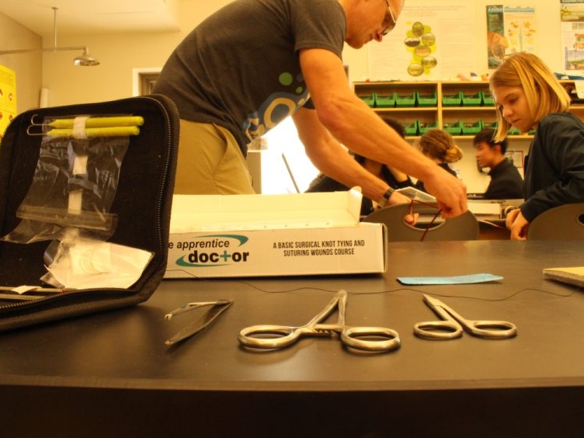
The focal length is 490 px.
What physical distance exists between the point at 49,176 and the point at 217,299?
0.71 feet

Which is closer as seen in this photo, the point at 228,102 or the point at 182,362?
the point at 182,362

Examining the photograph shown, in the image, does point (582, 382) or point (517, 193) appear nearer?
point (582, 382)

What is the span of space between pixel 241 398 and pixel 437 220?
1604mm

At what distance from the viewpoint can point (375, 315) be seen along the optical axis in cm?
39

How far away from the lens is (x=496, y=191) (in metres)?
3.11

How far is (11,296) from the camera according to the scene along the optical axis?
383 mm

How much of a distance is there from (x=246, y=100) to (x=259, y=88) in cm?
4

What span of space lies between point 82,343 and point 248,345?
104mm

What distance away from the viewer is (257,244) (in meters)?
0.62

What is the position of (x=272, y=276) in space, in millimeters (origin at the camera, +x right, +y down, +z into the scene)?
(-25, 71, 619)

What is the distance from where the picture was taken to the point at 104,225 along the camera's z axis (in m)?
0.47

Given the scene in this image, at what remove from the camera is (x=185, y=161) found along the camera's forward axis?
104cm

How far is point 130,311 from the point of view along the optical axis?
41 centimetres

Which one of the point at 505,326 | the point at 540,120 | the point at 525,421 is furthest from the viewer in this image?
the point at 540,120

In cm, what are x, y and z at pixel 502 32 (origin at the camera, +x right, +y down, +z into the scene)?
(193, -171, 443)

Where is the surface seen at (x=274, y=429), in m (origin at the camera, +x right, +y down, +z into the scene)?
(-0.01, 0.10, 0.23)

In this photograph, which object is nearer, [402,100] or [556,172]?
[556,172]

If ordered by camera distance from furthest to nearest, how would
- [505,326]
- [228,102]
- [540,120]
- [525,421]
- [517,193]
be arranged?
[517,193] > [540,120] > [228,102] > [505,326] > [525,421]

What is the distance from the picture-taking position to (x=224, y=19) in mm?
1115

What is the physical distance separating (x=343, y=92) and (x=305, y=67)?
0.32 feet

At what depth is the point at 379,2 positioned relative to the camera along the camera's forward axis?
1238 millimetres

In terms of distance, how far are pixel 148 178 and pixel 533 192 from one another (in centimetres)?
158
